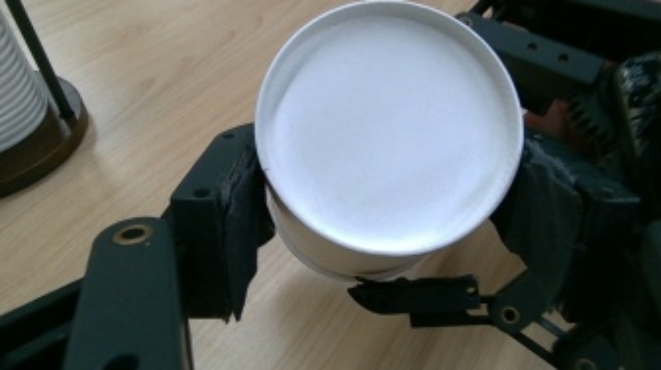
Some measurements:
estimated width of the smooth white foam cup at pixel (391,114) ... 55 mm
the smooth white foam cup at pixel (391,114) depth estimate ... 91 mm
